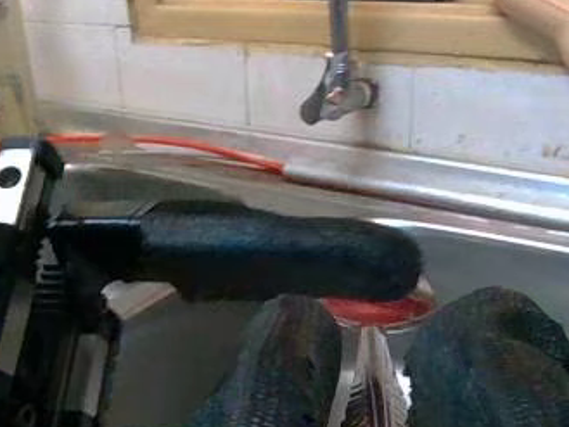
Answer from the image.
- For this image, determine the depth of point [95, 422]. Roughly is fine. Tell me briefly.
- About 0.17 m from the camera.
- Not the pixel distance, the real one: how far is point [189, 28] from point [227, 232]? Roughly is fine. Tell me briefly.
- About 0.63 m, straight-line.
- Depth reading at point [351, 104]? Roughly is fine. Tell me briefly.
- Maybe 0.59 m.
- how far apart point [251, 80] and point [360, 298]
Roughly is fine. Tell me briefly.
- It comes to 0.57 m.
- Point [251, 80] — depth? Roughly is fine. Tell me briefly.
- Roughly 0.70 m from the viewpoint.
